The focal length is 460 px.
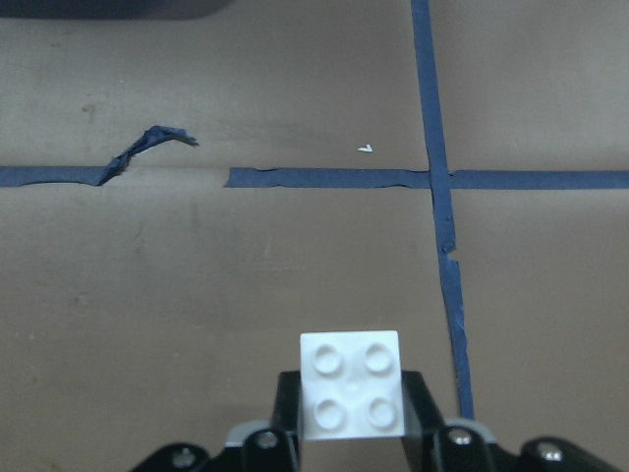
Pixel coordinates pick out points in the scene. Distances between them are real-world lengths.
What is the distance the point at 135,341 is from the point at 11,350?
0.051 meters

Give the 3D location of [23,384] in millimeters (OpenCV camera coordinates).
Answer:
(-122, 62, 189)

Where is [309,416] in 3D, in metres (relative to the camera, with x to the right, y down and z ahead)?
(-0.002, 0.055, 0.140)

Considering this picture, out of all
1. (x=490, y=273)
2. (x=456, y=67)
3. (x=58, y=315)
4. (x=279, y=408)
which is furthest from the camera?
(x=456, y=67)

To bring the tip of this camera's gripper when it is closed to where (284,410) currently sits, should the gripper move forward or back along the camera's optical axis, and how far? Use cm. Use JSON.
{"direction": "back", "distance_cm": 2.9}

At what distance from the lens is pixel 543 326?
0.215 metres

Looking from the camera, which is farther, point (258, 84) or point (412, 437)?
point (258, 84)

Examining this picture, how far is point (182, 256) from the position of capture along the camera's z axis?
20.8cm

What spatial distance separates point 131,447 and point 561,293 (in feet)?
0.674

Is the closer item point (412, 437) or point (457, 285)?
point (412, 437)

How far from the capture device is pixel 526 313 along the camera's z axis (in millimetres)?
216

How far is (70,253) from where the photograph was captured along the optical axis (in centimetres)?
20.4

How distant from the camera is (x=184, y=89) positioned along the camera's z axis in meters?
0.228

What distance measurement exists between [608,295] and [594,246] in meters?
0.025

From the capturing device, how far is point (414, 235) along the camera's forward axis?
220 millimetres

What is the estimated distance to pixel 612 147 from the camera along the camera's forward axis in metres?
0.242

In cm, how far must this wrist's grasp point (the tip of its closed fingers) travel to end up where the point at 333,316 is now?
5.2

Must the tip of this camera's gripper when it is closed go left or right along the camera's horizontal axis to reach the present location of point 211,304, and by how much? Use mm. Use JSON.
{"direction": "left", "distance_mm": 58}

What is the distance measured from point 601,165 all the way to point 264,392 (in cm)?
20.5

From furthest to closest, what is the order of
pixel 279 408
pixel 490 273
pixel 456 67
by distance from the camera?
pixel 456 67, pixel 490 273, pixel 279 408

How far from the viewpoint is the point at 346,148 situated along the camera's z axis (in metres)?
0.228

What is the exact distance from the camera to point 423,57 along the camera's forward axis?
245mm

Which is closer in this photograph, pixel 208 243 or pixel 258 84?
pixel 208 243

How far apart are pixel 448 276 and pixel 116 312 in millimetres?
151

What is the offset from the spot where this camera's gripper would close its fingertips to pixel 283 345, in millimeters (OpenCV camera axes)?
(-26, -9, 42)

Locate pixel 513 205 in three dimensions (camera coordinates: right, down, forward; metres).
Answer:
(0.098, -0.016, 0.229)

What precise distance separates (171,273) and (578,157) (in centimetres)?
21.3
